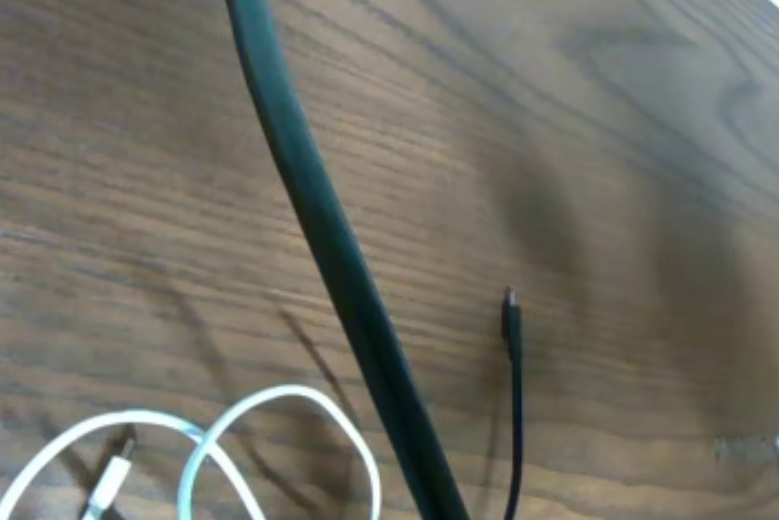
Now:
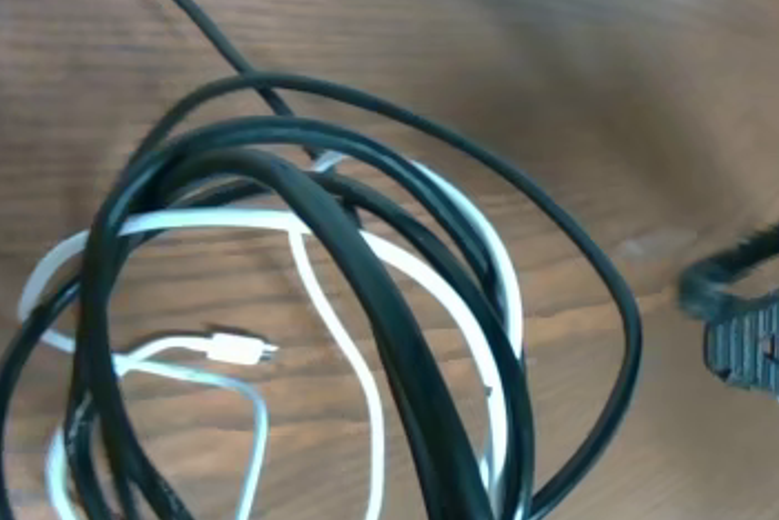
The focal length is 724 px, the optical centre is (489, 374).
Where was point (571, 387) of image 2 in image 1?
out of view
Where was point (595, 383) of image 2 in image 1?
out of view
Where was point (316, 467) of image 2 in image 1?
out of view
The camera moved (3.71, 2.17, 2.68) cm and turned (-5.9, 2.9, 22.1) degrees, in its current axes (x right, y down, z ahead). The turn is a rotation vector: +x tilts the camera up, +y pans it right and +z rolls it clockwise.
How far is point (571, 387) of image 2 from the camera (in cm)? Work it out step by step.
Same point in image 1: out of view, so can't triangulate
Depth ≈ 38.7 cm
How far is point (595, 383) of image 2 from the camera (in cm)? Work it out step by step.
Same point in image 1: out of view, so can't triangulate
Depth ≈ 40.1 cm
